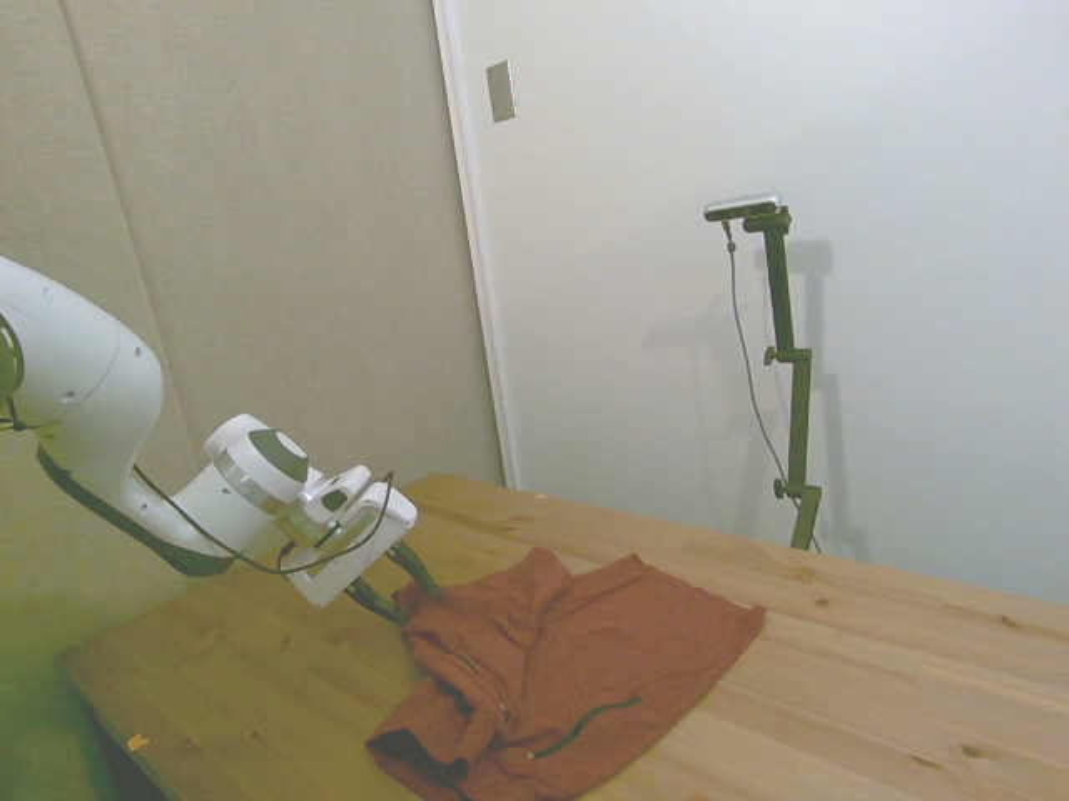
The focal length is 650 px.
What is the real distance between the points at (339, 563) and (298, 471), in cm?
17.2
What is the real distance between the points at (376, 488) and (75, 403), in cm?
37.0
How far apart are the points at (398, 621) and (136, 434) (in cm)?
44.5
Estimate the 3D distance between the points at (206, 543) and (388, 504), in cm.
20.6
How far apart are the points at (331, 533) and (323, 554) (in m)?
0.047
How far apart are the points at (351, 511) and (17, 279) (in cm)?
44.0
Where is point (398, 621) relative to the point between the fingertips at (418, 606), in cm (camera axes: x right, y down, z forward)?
-2.7, 2.1, 0.1
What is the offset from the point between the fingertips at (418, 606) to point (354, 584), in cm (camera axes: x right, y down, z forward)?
-8.3, -3.3, -1.2
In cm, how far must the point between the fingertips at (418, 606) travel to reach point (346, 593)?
9.8
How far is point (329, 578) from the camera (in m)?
0.865
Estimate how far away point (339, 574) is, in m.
0.861
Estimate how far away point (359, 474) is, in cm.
83.4
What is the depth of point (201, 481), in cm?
72.1
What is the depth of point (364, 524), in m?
0.834
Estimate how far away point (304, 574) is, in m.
0.871
